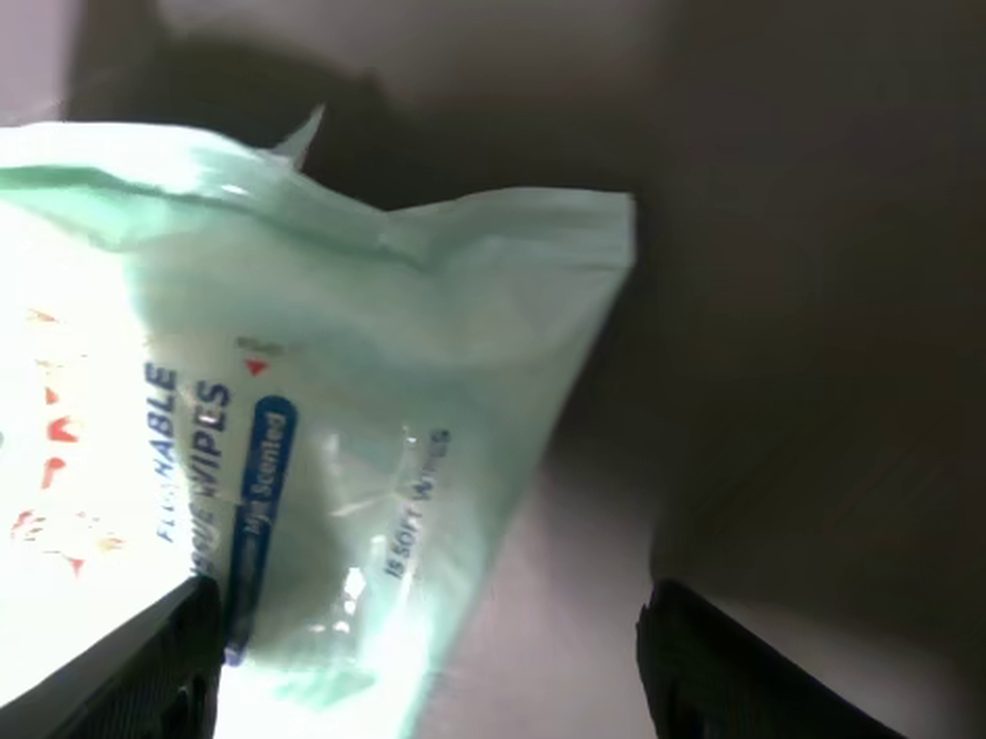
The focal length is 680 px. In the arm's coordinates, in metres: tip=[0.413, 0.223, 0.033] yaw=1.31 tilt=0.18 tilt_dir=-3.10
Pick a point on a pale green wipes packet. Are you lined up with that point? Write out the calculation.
Pale green wipes packet: pixel (163, 274)
Spot straight below the gripper: (424, 588)
Error right in the image ≈ -0.035 m
Error up in the image ≈ 0.047 m
Image right, in the arm's axes = (cos(yaw), sin(yaw)) = (cos(1.31), sin(1.31)) = (0.258, 0.966)
Image up, in the arm's axes = (-sin(yaw), cos(yaw)) = (-0.966, 0.258)
Move = error right · image right + error up · image up = -0.035 · (0.258, 0.966) + 0.047 · (-0.966, 0.258) = (-0.054, -0.022) m
Goal = tip + move = (0.413, 0.223) + (-0.054, -0.022) = (0.359, 0.201) m
Length of the move = √((-0.054)² + (-0.022)²) = 0.058 m
Lined up (within 0.02 m)? 0.058 ≥ 0.02, so no
